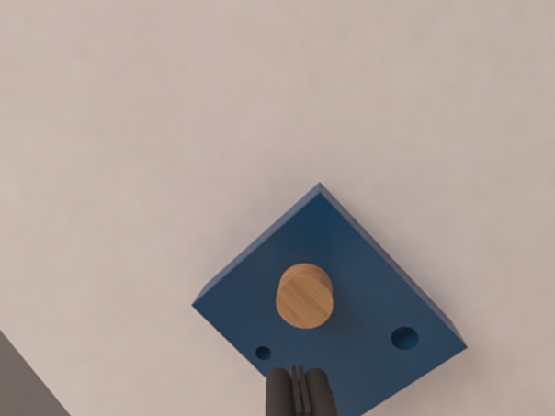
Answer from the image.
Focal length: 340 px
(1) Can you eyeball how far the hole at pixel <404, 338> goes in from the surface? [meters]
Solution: 0.008 m
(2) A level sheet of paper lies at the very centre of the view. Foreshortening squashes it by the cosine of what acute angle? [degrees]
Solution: 17°
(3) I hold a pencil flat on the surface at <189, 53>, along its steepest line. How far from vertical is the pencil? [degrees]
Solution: 90°
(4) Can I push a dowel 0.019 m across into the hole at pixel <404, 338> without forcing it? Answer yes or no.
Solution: no
